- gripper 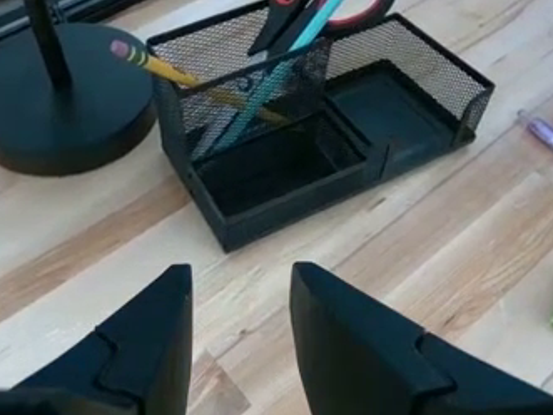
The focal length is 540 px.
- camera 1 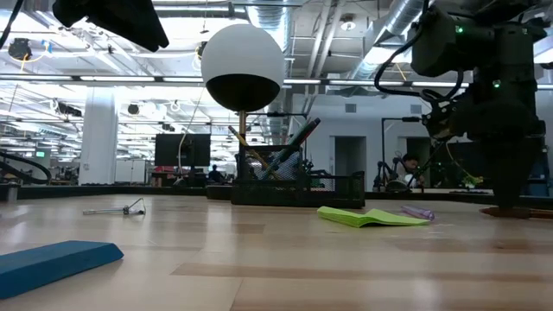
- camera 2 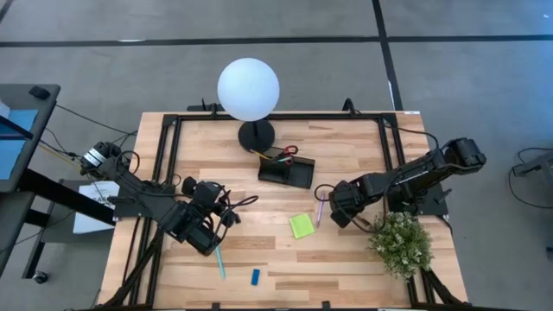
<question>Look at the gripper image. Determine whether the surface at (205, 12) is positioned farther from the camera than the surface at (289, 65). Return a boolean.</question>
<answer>true</answer>
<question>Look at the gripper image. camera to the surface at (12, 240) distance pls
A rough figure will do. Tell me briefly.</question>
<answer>The camera depth at the surface at (12, 240) is 35 centimeters.</answer>
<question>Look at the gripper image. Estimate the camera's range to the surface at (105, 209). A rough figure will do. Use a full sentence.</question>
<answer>The surface at (105, 209) has a depth from the camera of 37 centimeters.</answer>
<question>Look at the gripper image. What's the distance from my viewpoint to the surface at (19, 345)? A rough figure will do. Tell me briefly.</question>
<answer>The surface at (19, 345) sits 31 centimeters from the camera.</answer>
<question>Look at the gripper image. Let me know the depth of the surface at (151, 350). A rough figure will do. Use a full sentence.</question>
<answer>In camera coordinates, the surface at (151, 350) has a depth of 7 centimeters.</answer>
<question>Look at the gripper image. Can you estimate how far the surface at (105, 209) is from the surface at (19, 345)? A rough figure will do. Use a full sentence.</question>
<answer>Going straight from the surface at (19, 345) to the surface at (105, 209) covers 11 centimeters.</answer>
